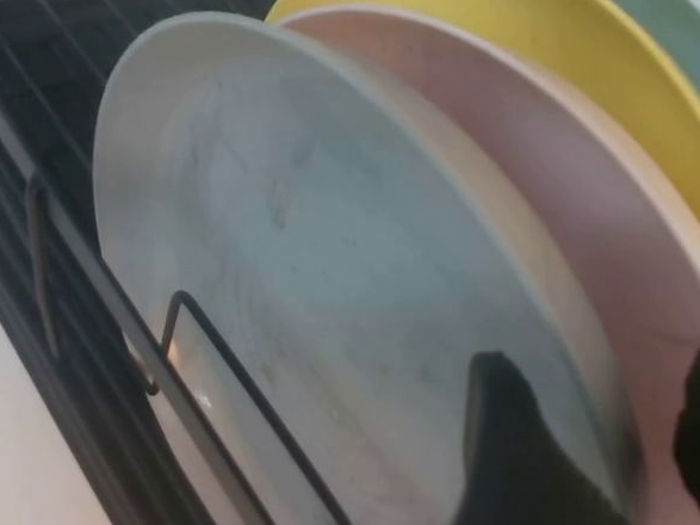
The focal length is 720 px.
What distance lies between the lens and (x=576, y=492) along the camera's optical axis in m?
0.074

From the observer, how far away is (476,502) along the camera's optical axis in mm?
72

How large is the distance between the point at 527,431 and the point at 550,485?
0.040 ft

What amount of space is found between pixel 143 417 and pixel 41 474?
0.044m

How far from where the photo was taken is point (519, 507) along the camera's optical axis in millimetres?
71

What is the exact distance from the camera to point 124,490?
0.251 meters

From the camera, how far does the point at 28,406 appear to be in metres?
0.275

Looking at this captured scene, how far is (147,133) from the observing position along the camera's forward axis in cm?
19.1

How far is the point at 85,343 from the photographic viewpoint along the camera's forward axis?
0.883 ft

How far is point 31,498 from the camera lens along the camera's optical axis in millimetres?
256

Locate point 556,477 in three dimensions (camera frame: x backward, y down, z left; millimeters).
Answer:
(-77, 23, -22)

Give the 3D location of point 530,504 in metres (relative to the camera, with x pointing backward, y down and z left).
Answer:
(-0.071, 0.024, -0.017)

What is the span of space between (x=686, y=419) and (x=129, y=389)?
19.8cm

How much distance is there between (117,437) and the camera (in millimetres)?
257

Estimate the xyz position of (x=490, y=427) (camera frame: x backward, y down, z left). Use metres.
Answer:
(-0.089, 0.020, -0.017)
